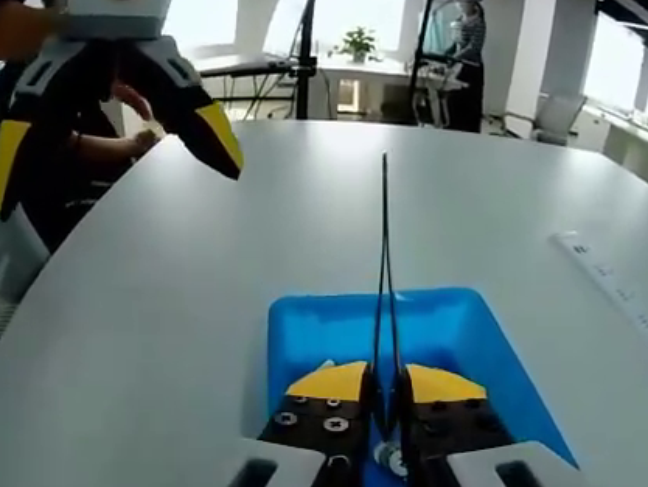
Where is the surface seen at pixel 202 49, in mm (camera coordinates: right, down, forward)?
(-1750, -2496, 3644)

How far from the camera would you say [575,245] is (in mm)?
311

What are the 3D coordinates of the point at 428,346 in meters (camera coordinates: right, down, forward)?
(0.065, 0.068, 0.200)

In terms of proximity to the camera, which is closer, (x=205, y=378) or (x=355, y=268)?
(x=205, y=378)

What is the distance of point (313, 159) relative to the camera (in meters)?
0.487

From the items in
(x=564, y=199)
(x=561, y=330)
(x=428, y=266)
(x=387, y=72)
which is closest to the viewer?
(x=561, y=330)

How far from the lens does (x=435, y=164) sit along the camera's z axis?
1.638 feet

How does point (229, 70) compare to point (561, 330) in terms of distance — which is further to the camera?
point (229, 70)

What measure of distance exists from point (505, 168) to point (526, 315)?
376mm

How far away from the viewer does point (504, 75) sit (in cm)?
356.1

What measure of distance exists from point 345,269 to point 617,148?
3.137 metres

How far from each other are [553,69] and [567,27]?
62.0 cm

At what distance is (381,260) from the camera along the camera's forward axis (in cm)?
28.7

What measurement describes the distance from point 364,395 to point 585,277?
309 mm

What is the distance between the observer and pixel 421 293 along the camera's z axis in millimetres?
184

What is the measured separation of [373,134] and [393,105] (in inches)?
88.47

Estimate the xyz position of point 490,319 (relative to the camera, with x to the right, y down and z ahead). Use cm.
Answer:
(9.0, 4.4, 16.2)

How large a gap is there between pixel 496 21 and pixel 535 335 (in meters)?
4.714

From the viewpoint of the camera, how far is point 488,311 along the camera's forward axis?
0.546 feet

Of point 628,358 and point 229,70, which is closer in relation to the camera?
point 628,358

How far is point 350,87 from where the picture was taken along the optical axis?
10.987 ft

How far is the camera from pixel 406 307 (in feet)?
0.601

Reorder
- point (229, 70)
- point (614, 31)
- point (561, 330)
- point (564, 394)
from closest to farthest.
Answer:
point (564, 394)
point (561, 330)
point (229, 70)
point (614, 31)
